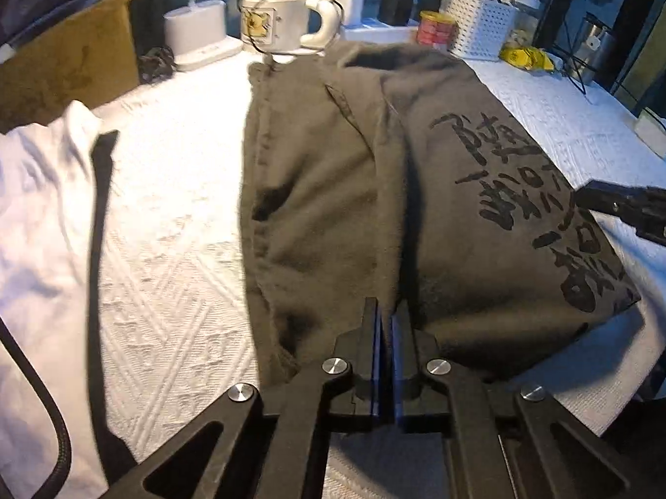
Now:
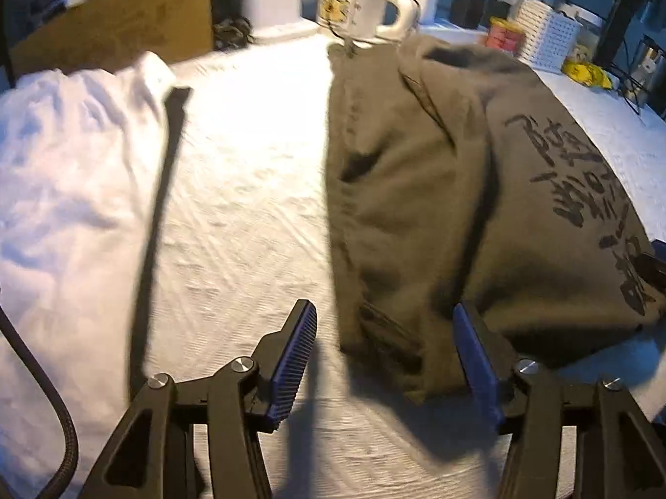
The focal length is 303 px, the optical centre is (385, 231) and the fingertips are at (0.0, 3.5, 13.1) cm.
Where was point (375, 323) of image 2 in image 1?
[291, 368]
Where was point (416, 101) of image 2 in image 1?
[337, 115]
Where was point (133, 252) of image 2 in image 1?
[78, 317]
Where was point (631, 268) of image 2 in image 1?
[579, 260]
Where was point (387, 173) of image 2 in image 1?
[299, 205]
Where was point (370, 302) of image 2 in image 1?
[286, 347]
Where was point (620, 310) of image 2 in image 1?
[563, 312]
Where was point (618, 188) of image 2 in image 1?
[561, 177]
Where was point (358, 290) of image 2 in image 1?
[274, 335]
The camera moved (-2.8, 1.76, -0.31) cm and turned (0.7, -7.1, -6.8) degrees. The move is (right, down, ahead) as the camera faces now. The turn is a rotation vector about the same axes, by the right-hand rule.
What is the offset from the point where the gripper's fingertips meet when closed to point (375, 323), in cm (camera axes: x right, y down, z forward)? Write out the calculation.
Same point in image 1: (291, 368)
Lens distortion: too large to triangulate
Depth ≈ 12.3 cm
Right of the camera ≈ -0.4 cm
Down from the camera ≈ 3.9 cm
From the fingertips = (right, down, depth) - fingertips = (-0.4, 3.9, 12.3) - (0.0, 3.5, 13.1) = (-0.4, 0.4, -0.8) cm
If I closed now, would that point be between the fingertips? yes
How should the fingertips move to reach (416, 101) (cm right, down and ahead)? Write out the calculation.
Same point in image 1: (337, 115)
Lens distortion: too large to triangulate
Depth ≈ 22.0 cm
Right of the camera ≈ 2.4 cm
Down from the camera ≈ -10.2 cm
From the fingertips = (right, down, depth) - fingertips = (2.4, -10.2, 22.0) - (0.0, 3.5, 13.1) = (2.4, -13.7, 8.9) cm
If I closed now, would that point be between the fingertips? no
